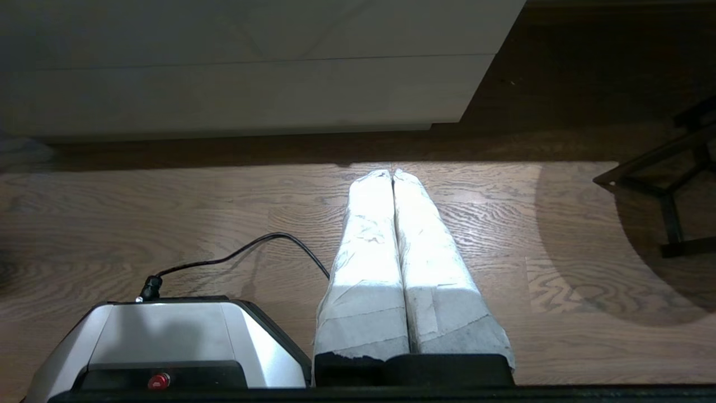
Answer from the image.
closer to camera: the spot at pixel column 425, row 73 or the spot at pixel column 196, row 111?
The spot at pixel column 425, row 73.

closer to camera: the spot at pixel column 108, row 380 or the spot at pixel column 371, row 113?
The spot at pixel column 108, row 380.

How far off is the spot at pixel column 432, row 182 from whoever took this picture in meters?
0.878m.

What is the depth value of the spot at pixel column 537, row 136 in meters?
0.899m.

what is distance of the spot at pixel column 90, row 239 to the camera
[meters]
0.875m.

